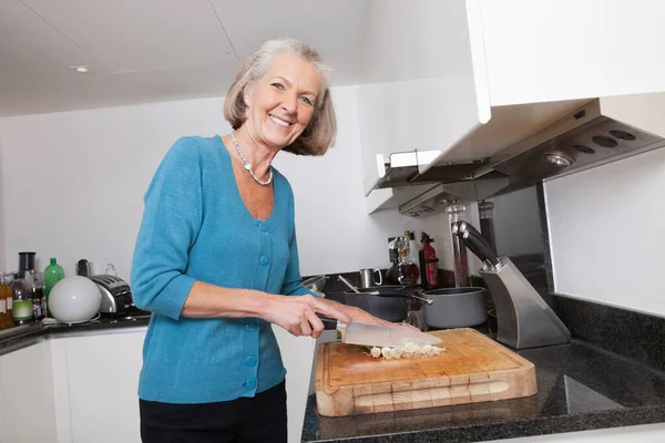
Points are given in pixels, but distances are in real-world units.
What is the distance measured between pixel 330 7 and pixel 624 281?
1538 millimetres

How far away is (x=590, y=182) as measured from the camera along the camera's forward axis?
1251 millimetres

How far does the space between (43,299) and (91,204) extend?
0.60m

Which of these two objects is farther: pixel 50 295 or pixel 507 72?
pixel 50 295

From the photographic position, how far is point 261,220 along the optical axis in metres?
1.26

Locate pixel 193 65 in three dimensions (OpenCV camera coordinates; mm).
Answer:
(-651, -729, 2744)

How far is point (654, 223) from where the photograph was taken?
104 centimetres

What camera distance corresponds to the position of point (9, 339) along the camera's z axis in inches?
93.7

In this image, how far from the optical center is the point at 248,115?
131 centimetres

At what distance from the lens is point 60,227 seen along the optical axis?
3.30 m

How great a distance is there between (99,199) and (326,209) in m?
1.28

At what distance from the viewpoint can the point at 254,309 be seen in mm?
1094

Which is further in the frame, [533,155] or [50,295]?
[50,295]

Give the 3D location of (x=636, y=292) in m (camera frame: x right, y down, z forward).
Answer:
(0.58, 0.14, 1.12)

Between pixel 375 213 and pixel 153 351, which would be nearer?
pixel 153 351

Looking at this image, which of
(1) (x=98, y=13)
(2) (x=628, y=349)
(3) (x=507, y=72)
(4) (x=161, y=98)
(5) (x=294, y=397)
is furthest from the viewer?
(4) (x=161, y=98)

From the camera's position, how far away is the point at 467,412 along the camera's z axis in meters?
0.91

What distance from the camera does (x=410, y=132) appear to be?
141 centimetres

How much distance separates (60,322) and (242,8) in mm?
1688

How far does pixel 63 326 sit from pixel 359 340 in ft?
6.53

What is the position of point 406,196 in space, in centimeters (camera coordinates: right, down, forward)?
(28, -9, 222)

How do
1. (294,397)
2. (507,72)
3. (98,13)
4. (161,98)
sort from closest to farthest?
(507,72)
(98,13)
(294,397)
(161,98)

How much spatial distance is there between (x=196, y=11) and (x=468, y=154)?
136 centimetres
